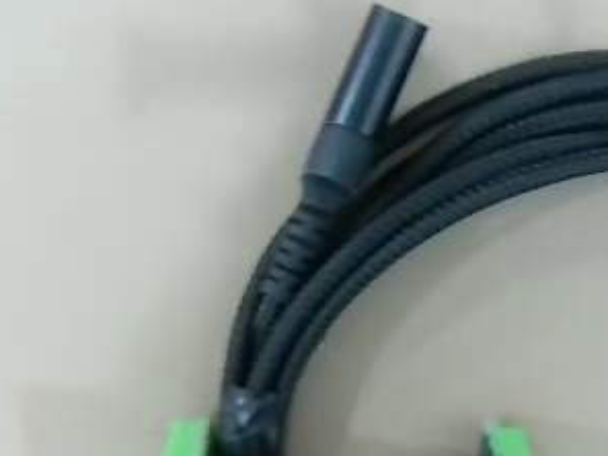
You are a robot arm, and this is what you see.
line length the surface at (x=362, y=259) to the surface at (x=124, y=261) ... 4.8 cm.
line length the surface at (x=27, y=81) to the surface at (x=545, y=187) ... 10.2 cm.
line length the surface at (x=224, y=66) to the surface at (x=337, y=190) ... 3.4 cm.
